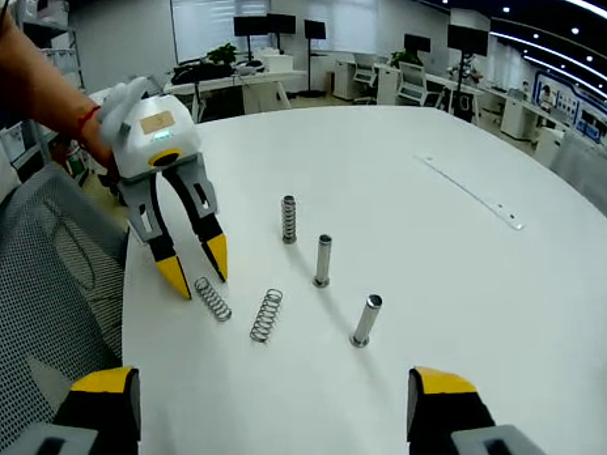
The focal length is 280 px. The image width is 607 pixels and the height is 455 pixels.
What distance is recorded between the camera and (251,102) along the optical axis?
8.742 ft

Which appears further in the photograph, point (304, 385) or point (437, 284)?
point (437, 284)

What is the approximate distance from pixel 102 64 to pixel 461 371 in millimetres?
5169

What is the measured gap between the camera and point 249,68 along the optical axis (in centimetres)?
199.1

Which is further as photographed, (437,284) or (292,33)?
(292,33)

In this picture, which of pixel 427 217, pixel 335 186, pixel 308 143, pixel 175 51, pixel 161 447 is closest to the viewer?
pixel 161 447

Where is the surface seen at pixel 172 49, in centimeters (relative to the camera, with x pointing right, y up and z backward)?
(-201.6, 295.2, -340.4)

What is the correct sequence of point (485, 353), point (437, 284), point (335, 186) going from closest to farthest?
point (485, 353) → point (437, 284) → point (335, 186)

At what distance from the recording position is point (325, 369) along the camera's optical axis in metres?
0.21

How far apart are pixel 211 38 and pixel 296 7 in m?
1.60

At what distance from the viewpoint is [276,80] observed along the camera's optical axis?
6.861ft

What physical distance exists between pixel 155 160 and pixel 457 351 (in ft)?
1.03

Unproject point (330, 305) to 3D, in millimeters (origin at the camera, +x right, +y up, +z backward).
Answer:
(27, -76, -261)

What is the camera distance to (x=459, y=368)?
201 mm

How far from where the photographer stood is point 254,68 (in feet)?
6.60

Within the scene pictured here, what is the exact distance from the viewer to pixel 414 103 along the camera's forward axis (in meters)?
3.35

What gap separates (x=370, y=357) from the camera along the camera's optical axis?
0.707ft

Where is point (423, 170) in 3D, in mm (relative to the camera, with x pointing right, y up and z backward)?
(245, 117, -519)

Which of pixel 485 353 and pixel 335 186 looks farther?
pixel 335 186

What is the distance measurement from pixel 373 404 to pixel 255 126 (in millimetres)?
710

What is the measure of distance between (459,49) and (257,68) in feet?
8.54

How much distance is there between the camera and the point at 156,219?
0.23 m

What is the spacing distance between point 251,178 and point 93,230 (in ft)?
0.90
